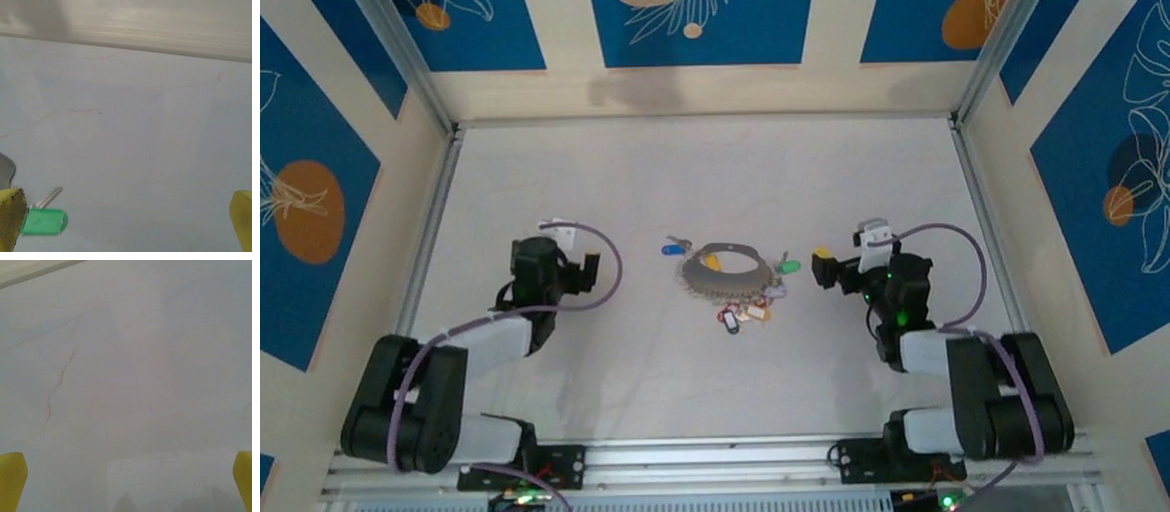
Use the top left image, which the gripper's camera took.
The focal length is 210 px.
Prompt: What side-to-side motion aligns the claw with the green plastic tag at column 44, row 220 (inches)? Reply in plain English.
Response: About 2.9 inches left.

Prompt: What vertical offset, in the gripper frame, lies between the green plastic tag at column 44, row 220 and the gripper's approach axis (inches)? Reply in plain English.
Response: About 3.4 inches down.

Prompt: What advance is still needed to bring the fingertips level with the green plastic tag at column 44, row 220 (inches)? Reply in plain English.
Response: About 2.2 inches along the axis.

